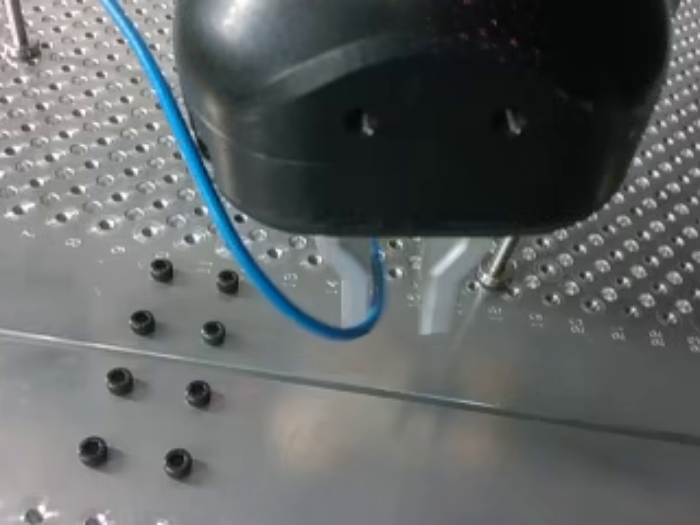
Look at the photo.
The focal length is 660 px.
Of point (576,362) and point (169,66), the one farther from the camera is point (169,66).
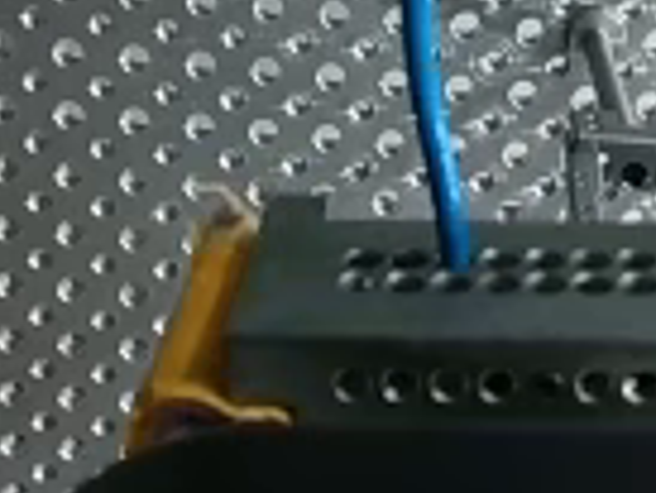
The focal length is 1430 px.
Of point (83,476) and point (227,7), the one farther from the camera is point (83,476).
